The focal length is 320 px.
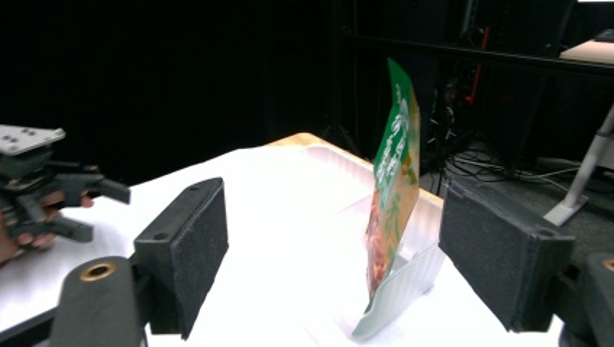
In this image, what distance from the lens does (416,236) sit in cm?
35.3

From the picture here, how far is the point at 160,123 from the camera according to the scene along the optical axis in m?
1.250

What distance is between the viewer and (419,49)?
3.737 feet

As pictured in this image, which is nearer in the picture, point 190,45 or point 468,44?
point 190,45

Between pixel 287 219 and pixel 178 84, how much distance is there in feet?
3.242

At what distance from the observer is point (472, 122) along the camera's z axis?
2.024 m

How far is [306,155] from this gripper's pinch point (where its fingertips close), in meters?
0.520

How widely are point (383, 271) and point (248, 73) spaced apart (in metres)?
1.274

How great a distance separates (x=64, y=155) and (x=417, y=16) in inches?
60.01

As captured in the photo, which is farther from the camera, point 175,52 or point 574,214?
point 574,214

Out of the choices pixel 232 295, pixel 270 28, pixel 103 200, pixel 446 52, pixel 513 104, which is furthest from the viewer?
pixel 513 104

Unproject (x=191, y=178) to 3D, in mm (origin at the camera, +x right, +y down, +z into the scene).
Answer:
(-206, 10, 565)

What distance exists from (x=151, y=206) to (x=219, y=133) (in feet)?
3.163

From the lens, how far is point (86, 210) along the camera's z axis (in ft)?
1.602

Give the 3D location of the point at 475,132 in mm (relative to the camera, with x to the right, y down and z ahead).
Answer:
(1103, -268, 2045)

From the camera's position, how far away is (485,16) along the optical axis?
5.615ft

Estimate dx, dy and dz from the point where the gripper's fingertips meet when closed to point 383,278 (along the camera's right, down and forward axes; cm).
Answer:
(5.3, 7.8, 14.1)

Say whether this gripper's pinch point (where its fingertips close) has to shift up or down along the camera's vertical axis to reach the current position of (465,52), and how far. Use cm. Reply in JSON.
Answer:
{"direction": "up", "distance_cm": 39.6}

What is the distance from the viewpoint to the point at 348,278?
0.362 m

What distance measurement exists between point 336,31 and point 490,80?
1.073m

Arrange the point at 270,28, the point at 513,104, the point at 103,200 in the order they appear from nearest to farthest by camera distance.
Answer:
the point at 103,200
the point at 270,28
the point at 513,104

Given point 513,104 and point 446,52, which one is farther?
point 513,104

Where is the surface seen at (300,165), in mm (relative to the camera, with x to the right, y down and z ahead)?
(-11, -15, 595)

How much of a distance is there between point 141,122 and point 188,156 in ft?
0.828

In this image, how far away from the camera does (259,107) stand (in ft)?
4.865

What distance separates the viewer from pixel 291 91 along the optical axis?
1547 mm

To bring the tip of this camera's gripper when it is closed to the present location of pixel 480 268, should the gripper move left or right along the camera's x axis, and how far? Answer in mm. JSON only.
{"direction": "right", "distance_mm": 37}
